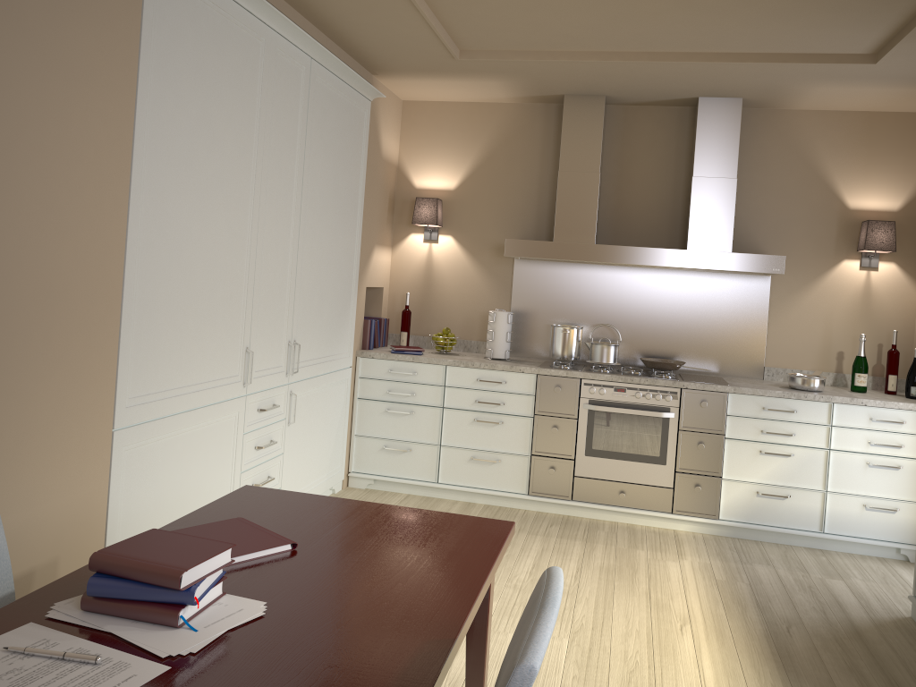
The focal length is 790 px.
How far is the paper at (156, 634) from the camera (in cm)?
136.0
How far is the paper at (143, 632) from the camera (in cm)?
136.0
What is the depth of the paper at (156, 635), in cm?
136.0
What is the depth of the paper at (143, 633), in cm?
136.0
